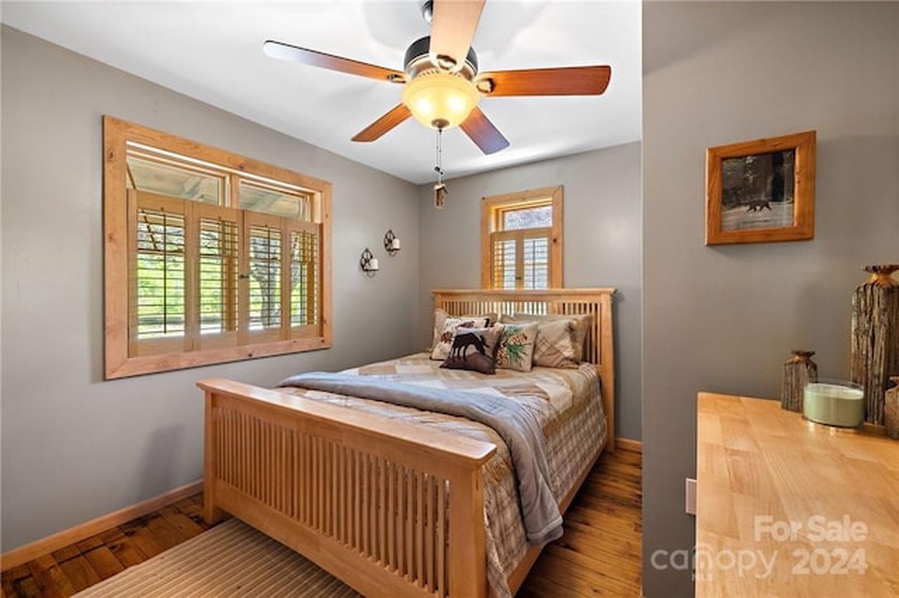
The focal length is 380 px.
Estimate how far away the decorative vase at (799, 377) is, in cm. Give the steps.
Edge pixels: (802, 349), (796, 412)
Real size ≈ 18.3 cm
Apparent size = √((802 − 796)² + (412 − 349)²) = 63 px
Distance = focal length × real size / apparent size = 380 × 18.3 / 63 = 110.4 cm
